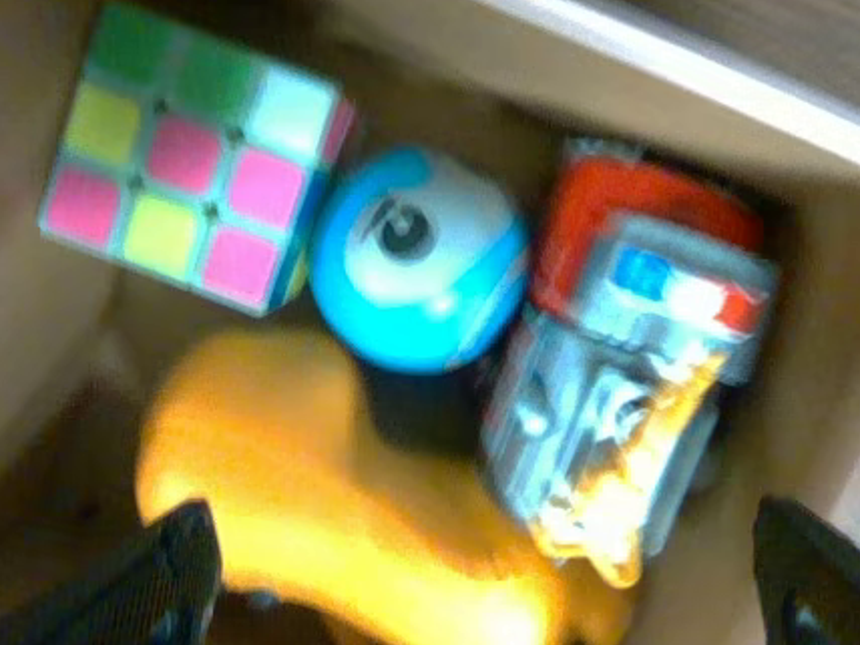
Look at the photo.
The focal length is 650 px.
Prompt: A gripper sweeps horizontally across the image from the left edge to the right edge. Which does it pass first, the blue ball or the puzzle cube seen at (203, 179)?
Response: the puzzle cube

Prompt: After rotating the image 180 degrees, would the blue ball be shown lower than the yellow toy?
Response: yes

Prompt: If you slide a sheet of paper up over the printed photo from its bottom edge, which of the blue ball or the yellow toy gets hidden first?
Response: the yellow toy

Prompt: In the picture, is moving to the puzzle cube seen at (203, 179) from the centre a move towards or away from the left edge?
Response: towards

